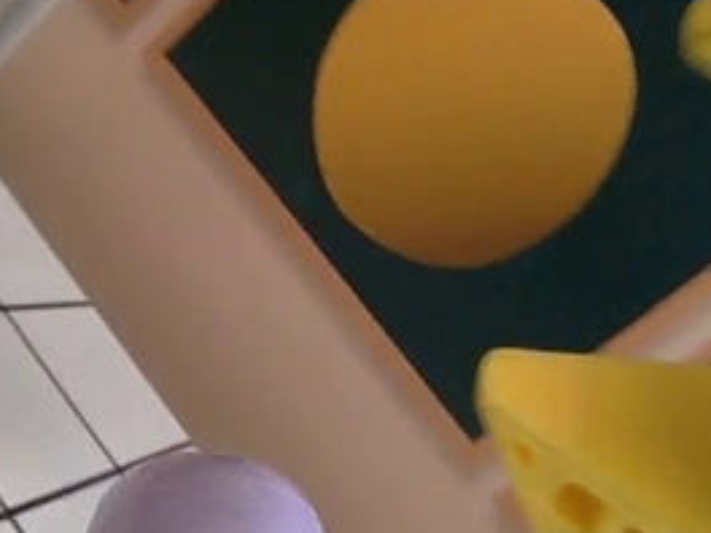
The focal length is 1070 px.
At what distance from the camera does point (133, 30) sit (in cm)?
68.4

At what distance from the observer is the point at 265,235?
662mm

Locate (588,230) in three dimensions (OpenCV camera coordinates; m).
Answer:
(0.127, -0.018, 0.619)

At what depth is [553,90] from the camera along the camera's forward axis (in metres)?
0.62

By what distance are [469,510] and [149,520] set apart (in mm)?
575

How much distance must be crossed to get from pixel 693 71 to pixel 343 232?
0.678 feet

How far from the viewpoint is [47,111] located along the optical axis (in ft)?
2.28

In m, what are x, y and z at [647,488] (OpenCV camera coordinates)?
(0.053, 0.041, 0.198)

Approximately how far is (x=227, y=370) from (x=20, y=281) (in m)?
0.16

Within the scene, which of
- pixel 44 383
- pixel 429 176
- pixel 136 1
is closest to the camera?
pixel 44 383

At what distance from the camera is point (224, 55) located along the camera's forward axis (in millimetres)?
671

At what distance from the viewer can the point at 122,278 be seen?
0.68m

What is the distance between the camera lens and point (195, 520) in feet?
0.24

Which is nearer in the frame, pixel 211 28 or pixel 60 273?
pixel 60 273

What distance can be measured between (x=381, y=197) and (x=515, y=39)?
11.4cm

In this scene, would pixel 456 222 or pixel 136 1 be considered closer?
pixel 456 222

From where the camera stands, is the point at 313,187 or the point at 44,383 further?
the point at 313,187

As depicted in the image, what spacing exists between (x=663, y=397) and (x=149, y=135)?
51.3 cm

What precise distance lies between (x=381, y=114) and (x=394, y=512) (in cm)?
23.6

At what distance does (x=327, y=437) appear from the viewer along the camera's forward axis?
2.127ft

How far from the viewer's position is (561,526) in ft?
0.67

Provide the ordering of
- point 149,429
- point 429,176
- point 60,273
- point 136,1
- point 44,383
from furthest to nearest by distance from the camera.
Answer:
point 136,1, point 429,176, point 60,273, point 149,429, point 44,383

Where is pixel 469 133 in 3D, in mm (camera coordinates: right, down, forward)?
(63, -74, 636)
